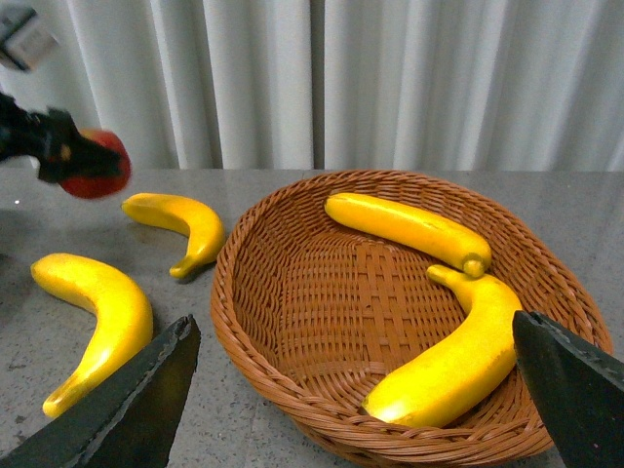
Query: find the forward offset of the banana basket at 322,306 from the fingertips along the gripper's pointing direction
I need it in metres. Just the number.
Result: 0.183
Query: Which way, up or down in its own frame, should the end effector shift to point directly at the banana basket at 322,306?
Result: down
